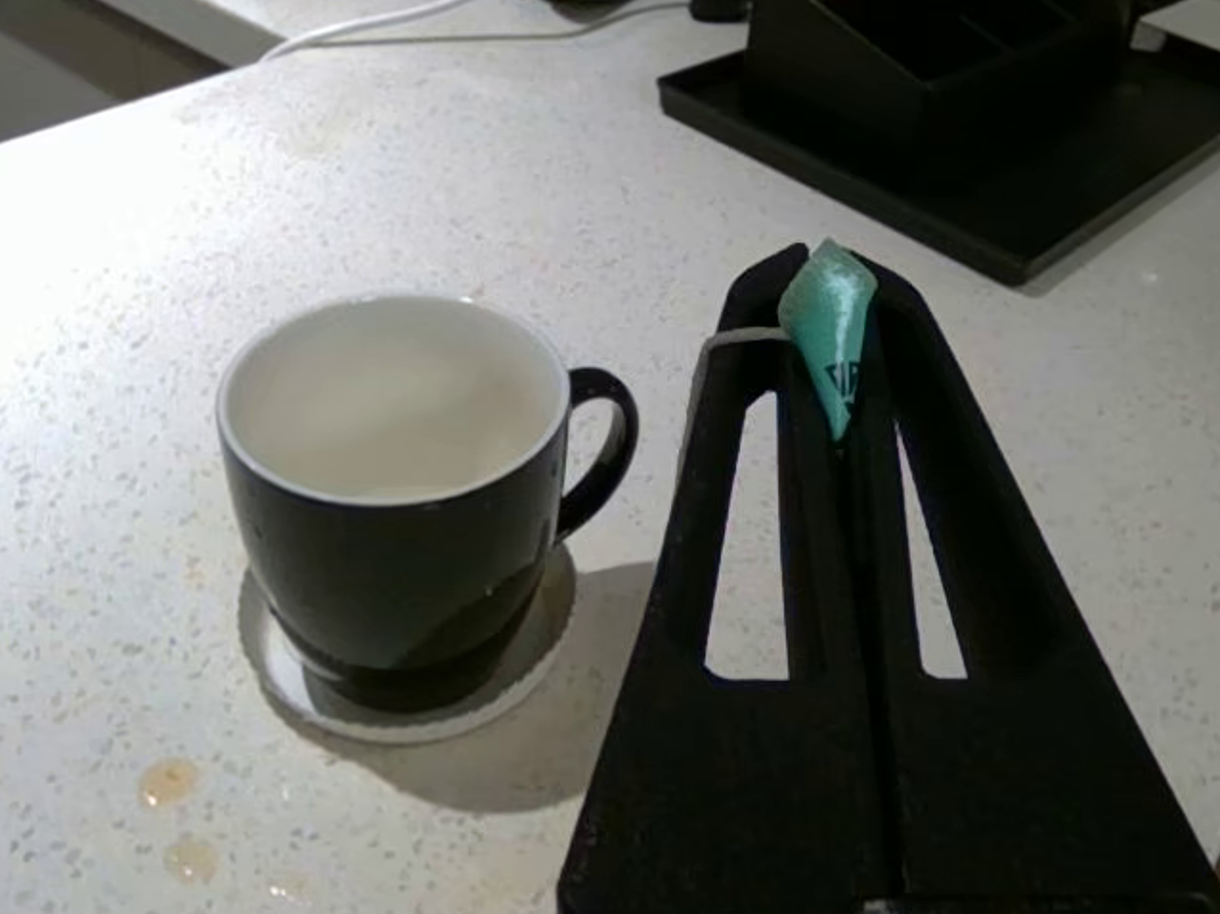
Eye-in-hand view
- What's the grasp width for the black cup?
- 10.0 cm.
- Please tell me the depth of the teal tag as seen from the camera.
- 10.9 cm.
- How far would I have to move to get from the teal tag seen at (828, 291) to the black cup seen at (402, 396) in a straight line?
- 27.4 cm.
